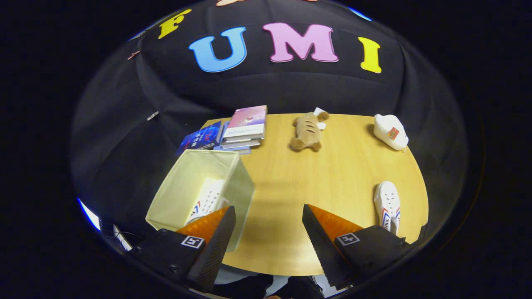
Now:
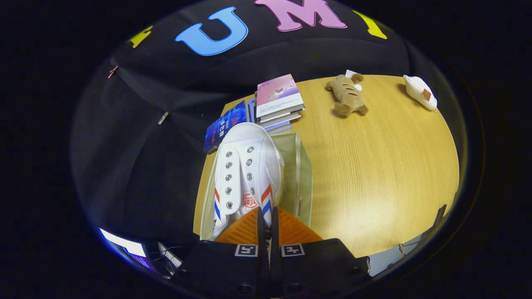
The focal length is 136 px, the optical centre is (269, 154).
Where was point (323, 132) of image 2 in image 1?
[273, 161]
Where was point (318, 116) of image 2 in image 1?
[276, 146]
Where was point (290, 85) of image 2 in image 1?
[260, 115]
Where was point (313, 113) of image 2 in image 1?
[273, 144]
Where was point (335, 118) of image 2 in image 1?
[289, 150]
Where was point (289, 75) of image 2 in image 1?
[264, 106]
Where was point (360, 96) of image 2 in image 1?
[317, 133]
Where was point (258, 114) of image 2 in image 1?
[225, 135]
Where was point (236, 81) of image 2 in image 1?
[222, 101]
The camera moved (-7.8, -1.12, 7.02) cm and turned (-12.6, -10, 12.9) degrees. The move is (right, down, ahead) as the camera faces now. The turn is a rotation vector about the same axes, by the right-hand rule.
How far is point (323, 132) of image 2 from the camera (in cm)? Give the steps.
Match in image 1: (273, 161)
Lens distortion: too large to triangulate
Depth ≈ 40.7 cm
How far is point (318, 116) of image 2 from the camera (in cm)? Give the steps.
Match in image 1: (276, 146)
Lens distortion: too large to triangulate
Depth ≈ 44.5 cm
